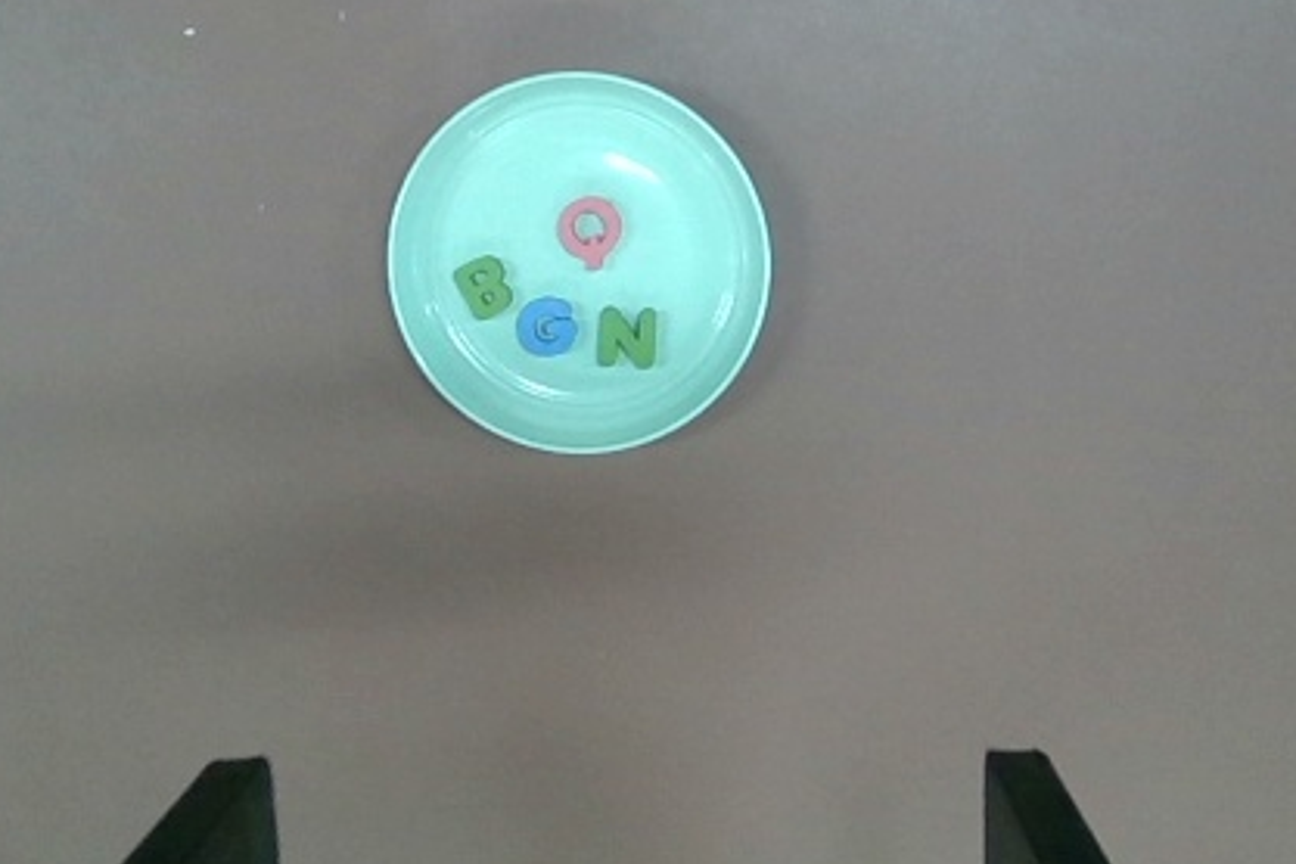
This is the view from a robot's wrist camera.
How wide does the pale green plate measure? I need it in m. Digits only.
0.20
From this vantage point, how far off is the pale green plate? I need it in m. Digits only.
0.63
